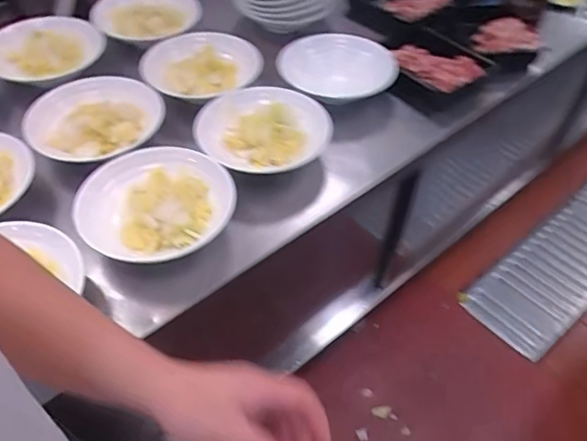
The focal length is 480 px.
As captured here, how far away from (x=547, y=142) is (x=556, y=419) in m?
0.904

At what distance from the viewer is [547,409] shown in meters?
1.407

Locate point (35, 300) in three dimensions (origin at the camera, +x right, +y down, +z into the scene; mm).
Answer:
(-202, 62, 377)

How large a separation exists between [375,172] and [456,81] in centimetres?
33.7

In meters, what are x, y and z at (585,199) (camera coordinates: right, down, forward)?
(1.104, -0.081, 1.817)

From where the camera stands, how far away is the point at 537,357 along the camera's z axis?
58.35 inches

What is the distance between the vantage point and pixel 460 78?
0.980m

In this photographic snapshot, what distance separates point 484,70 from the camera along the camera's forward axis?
38.75 inches

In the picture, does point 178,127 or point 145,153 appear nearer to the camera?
point 145,153

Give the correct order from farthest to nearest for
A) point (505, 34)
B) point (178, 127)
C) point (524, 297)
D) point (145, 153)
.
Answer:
point (524, 297) > point (505, 34) > point (178, 127) > point (145, 153)

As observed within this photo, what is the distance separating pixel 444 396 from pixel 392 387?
0.524 feet

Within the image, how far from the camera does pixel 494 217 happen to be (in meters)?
1.678

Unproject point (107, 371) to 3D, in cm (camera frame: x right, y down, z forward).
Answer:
(-14.0, 11.3, 36.1)

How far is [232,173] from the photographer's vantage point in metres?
0.746

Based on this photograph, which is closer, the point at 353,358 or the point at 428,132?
the point at 428,132

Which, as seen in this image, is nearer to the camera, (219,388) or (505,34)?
(219,388)

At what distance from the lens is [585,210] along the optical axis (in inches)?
71.53

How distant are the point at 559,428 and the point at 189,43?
1.422 meters

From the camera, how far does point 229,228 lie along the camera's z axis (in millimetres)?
748

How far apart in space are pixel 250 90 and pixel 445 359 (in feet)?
3.579

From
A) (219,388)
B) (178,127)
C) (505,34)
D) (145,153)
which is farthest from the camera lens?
(505,34)

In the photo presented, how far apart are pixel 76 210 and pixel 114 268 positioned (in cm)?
10.3

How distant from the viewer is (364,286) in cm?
137.5
